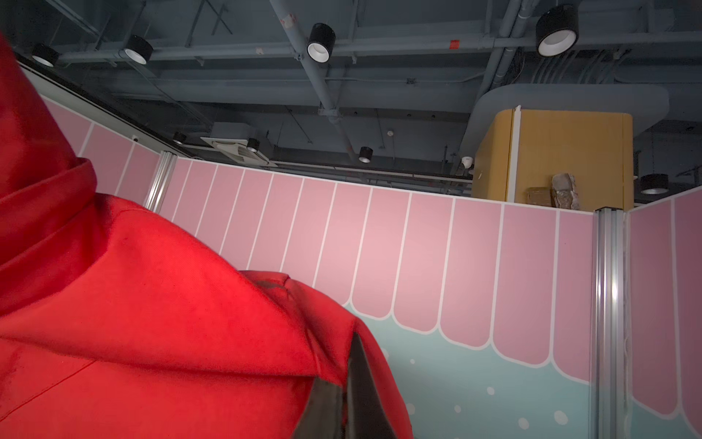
### Camera-to-point at 311,230 range? Answer in cm. A rough figure will do. Answer in a sentence.
Looking through the camera, the point at 311,230 is about 68 centimeters away.

### Which of the point at 435,321 or the point at 317,193 is the shorter distance from the camera? Answer in a sentence.
The nearer to the camera, of the point at 435,321 and the point at 317,193, is the point at 435,321.

### Determine the distance from the point at 317,193 to the point at 311,230. Answer in cm. A rough figure will do. Answer in a sentence.
The straight-line distance between the point at 317,193 and the point at 311,230 is 10 centimeters.

